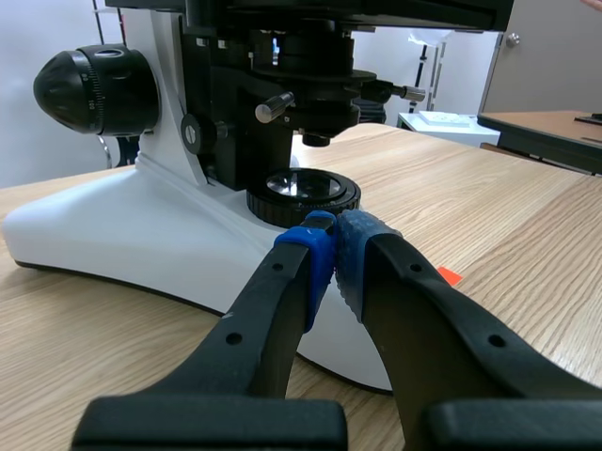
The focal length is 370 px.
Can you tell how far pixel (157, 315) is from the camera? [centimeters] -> 23.3 centimeters.
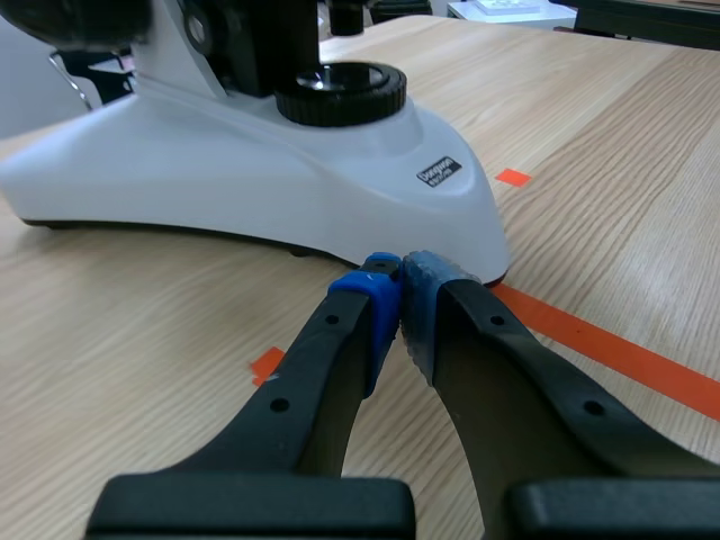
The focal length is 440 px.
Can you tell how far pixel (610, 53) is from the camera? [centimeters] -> 52.3 centimeters.
